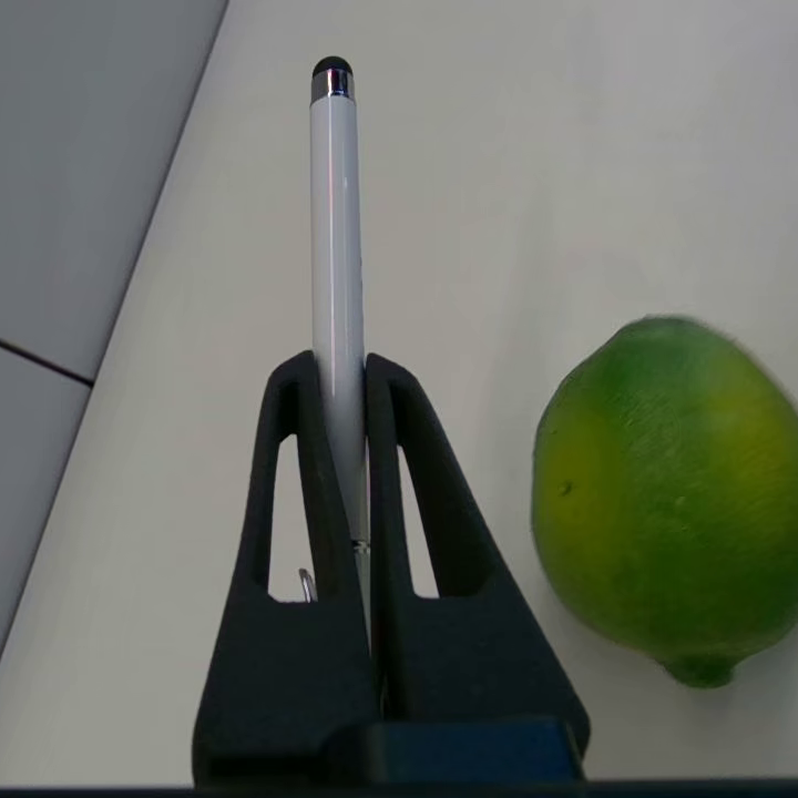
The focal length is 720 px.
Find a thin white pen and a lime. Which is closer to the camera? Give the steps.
Thin white pen: pixel (338, 255), depth ≈ 12.1 cm
Lime: pixel (679, 497), depth ≈ 15.1 cm
Depths: 12.1 < 15.1
Closer: thin white pen
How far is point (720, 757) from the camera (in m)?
0.188
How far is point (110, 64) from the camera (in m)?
0.305
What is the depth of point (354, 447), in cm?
11.3
